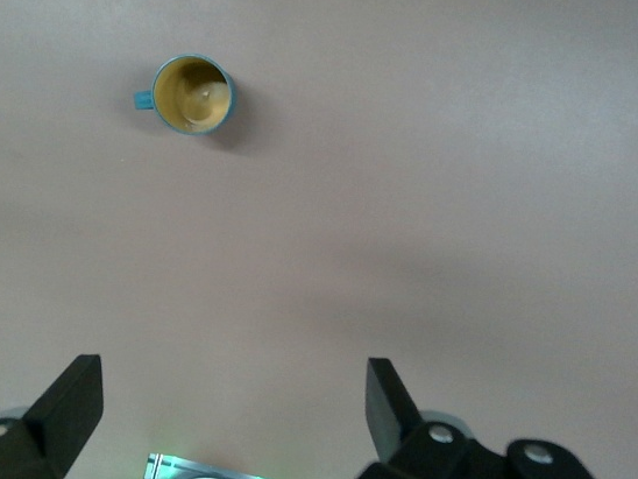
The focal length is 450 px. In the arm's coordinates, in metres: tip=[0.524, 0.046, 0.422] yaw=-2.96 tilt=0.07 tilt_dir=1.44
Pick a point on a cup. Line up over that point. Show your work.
Cup: at (191, 93)
Where the gripper would land: (264, 188)
Error right in the image ≈ -0.088 m
Error up in the image ≈ 0.120 m
Image right, in the arm's axes = (cos(yaw), sin(yaw)) = (cos(-2.96), sin(-2.96)) = (-0.984, -0.181)
Image up, in the arm's axes = (-sin(yaw), cos(yaw)) = (0.181, -0.984)
Move = error right × image right + error up × image up = -0.088 × (-0.984, -0.181) + 0.120 × (0.181, -0.984) = (0.108, -0.102) m
Target = tip + move = (0.524, 0.046) + (0.108, -0.102) = (0.632, -0.056) m
Length of the move = √(0.108² + (-0.102)²) = 0.149 m
Lined up before the move (within 0.02 m)? 0.149 ≥ 0.02, so no
